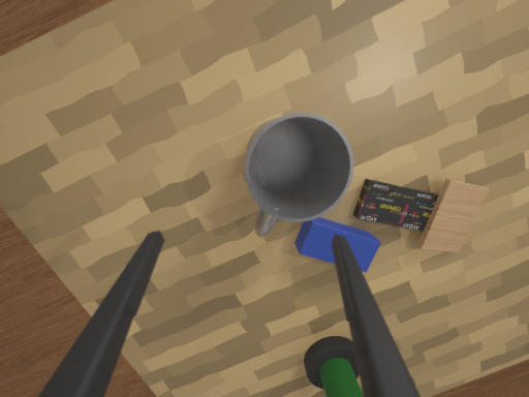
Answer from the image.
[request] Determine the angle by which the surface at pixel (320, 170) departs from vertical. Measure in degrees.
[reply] 0°
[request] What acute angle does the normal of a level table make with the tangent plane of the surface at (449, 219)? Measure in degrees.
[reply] 79°
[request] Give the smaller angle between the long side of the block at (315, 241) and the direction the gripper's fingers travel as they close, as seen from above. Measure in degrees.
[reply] 18°
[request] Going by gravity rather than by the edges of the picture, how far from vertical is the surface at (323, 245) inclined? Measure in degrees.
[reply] 90°
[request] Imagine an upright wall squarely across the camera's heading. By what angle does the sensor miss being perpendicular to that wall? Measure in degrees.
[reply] 17°
